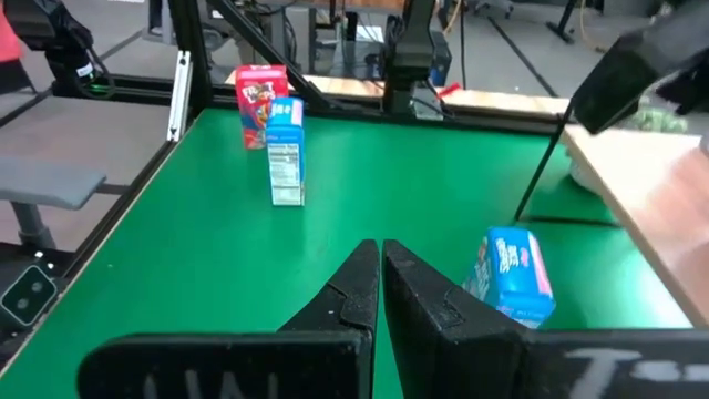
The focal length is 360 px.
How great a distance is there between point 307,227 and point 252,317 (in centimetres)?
13.5

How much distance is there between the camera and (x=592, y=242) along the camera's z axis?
0.47 m

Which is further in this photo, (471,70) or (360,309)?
(471,70)

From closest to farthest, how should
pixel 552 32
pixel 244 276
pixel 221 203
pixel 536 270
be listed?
pixel 536 270 < pixel 244 276 < pixel 221 203 < pixel 552 32

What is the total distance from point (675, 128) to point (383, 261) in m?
0.55

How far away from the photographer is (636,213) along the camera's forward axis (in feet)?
0.98

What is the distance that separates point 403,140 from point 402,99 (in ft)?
0.26

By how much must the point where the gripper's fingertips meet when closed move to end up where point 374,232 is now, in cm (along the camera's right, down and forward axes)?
(1.9, 2.8, 35.1)

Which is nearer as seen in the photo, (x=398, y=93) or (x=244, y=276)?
(x=244, y=276)

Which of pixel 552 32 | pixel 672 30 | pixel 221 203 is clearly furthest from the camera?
pixel 552 32

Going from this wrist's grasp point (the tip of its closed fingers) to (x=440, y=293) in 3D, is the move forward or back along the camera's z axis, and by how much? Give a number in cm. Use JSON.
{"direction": "back", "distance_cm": 3.8}

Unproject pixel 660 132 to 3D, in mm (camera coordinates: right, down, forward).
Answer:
(388, -79, 447)

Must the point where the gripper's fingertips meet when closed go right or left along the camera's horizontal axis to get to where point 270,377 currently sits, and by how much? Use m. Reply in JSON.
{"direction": "left", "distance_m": 0.018}

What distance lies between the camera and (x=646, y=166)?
351 mm

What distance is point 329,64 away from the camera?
98.78 inches

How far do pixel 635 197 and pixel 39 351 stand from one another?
549mm

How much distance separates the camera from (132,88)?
696 mm

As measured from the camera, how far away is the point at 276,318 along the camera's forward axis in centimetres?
36.2

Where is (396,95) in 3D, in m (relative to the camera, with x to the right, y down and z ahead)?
(0.080, -0.180, 0.648)

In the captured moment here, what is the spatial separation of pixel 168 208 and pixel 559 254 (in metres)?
0.51

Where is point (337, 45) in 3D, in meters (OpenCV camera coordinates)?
(-0.109, -1.135, 2.726)

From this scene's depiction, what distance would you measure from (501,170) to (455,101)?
210 millimetres

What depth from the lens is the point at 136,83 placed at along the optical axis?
2.276ft

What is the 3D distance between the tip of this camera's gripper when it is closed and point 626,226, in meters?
0.29

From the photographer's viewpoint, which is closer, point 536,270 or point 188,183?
point 536,270

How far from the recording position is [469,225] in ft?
1.58

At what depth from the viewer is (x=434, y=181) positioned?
0.55 m
